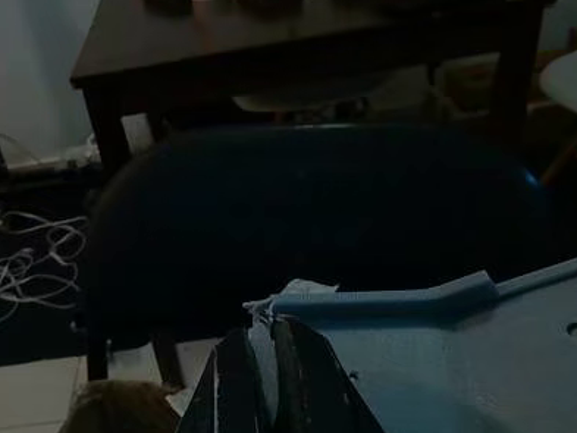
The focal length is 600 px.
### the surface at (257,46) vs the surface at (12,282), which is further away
The surface at (12,282)

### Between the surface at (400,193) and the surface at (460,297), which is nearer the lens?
The surface at (460,297)

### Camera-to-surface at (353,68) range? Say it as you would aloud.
Eighty-seven centimetres

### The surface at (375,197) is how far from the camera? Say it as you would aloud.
Forty-nine centimetres

